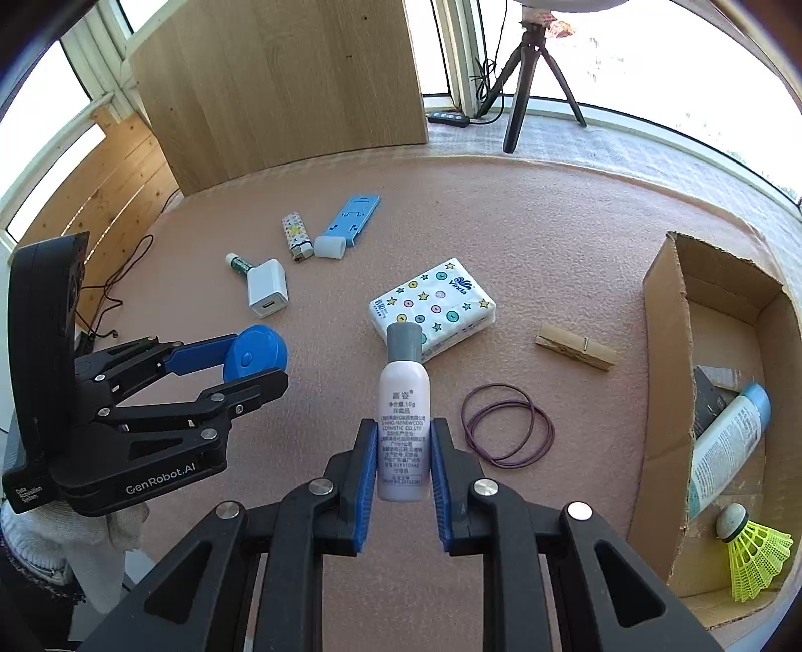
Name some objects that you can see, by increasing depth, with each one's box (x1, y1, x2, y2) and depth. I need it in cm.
- wooden clothespin: [536, 322, 618, 371]; 18.3 cm
- white tissue pack: [369, 258, 496, 361]; 20.0 cm
- white power adapter: [226, 253, 288, 318]; 25.3 cm
- patterned lighter: [282, 212, 313, 262]; 29.0 cm

